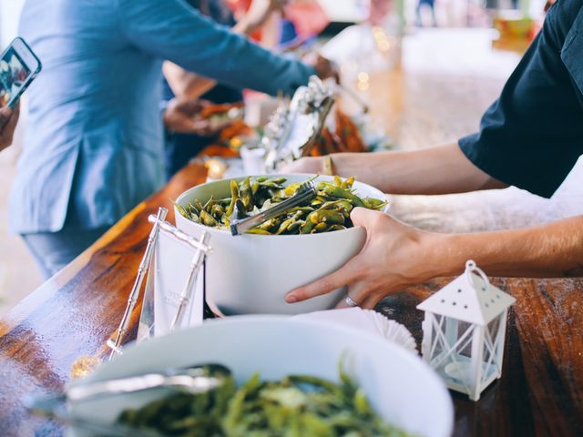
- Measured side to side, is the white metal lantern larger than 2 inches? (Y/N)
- Y
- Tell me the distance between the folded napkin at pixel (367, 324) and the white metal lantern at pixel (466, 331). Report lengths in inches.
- 4.8 inches
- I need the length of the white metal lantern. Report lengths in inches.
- 6.2 inches
